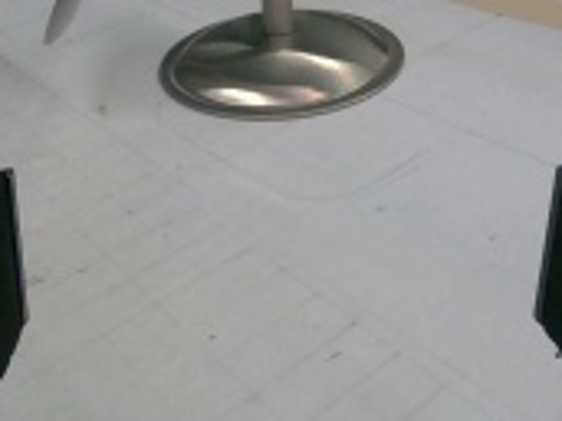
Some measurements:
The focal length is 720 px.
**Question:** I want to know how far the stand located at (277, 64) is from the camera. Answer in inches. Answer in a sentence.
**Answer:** The range from the camera to the stand located at (277, 64) is 16.4 in.

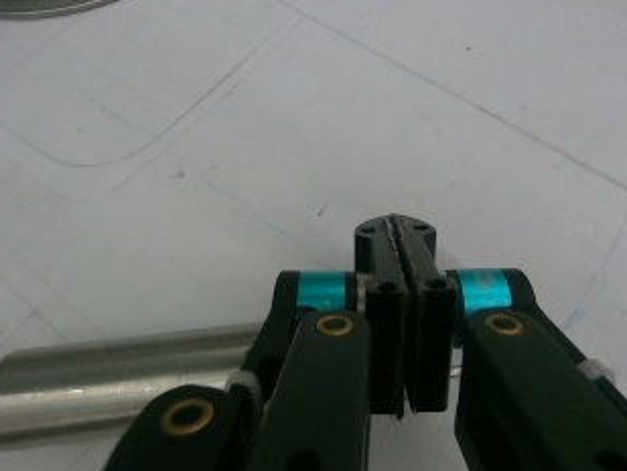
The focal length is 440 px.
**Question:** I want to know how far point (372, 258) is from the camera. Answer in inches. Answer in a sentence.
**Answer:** The range from the camera to point (372, 258) is 3.4 in.

